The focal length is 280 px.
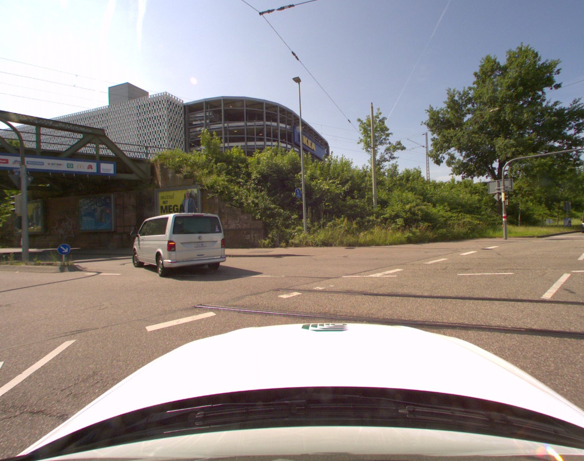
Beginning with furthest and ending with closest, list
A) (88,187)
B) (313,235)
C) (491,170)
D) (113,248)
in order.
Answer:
(491,170)
(88,187)
(113,248)
(313,235)

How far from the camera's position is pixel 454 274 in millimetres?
7046

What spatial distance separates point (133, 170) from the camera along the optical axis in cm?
2183

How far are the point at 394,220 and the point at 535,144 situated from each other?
23.0 m

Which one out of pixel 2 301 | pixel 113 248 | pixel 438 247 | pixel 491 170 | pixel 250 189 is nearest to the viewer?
pixel 2 301

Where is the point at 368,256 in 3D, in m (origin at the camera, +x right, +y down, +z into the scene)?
(3.45, 1.14, 12.12)

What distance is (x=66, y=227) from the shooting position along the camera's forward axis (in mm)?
25202

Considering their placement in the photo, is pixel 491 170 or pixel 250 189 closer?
pixel 250 189

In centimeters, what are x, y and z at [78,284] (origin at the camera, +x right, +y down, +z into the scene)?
(-618, 153, 897)

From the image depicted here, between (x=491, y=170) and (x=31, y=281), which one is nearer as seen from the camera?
(x=31, y=281)

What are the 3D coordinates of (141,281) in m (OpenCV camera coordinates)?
(-4.35, 1.45, 8.73)

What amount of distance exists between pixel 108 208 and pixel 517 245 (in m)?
27.6

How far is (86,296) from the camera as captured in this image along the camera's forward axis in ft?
23.8

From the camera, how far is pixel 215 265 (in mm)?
9047

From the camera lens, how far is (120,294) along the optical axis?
23.6 feet

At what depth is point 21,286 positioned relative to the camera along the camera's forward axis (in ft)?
30.0

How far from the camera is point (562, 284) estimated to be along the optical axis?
537 centimetres

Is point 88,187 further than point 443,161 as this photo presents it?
No

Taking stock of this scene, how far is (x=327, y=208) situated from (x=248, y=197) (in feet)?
17.9

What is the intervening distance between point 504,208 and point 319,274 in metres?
38.8

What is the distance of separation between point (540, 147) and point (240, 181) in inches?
1274

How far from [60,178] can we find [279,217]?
15457 mm

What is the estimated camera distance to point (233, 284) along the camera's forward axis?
24.0 ft
